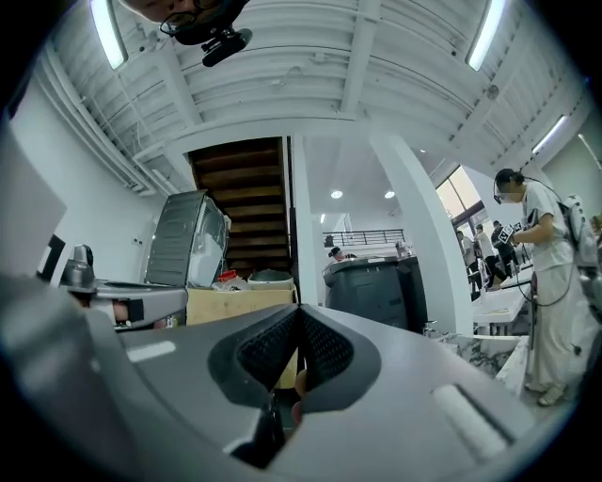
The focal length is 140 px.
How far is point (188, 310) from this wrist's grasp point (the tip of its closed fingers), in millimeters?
714

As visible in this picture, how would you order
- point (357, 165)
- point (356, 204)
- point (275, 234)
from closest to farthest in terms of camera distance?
point (275, 234) → point (357, 165) → point (356, 204)

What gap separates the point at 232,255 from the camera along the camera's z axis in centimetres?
233.0

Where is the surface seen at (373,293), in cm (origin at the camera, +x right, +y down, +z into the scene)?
(47.0, 37.2, 83.8)

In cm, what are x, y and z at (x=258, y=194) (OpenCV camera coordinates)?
(-58.7, -56.2, 179.2)

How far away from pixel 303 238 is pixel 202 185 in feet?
5.742

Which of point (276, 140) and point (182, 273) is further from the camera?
point (276, 140)

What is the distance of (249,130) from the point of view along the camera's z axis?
3.867 feet

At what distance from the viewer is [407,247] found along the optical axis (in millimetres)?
1400

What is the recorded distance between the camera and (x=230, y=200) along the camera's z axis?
1838mm

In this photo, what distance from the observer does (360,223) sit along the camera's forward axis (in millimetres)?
6822

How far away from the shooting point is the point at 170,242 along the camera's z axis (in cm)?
87.1

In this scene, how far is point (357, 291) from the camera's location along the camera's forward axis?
2.775 ft

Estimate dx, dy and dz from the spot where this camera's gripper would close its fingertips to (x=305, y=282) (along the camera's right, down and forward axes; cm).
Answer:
(2.3, 20.7, 66.7)

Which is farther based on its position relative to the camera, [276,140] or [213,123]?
[276,140]

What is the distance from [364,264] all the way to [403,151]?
102.6 cm

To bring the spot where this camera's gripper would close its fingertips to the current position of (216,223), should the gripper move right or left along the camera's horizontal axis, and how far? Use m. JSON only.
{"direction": "left", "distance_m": 0.807}

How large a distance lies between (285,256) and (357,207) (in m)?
5.505

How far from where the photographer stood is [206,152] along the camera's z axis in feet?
4.837

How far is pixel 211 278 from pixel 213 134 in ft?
4.668

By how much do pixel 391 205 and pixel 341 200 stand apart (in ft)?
9.144

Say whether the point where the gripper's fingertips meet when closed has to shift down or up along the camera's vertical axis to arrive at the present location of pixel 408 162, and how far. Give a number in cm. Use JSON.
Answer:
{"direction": "up", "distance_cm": 64.7}

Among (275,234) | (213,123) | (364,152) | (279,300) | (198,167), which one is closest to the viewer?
(279,300)

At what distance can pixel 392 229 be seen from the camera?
6316 mm

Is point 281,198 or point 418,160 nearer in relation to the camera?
point 418,160

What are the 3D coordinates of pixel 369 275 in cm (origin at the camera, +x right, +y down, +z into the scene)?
(45.0, 26.1, 88.6)

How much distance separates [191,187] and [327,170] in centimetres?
439.1
